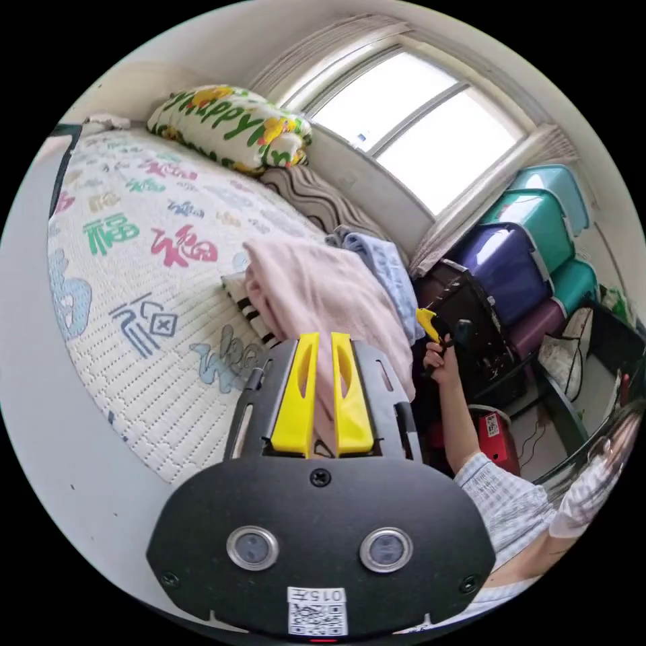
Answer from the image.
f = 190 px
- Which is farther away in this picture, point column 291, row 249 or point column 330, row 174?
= point column 330, row 174
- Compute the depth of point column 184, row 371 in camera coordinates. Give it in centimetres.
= 14.4
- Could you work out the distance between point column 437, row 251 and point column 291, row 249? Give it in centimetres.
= 93.2
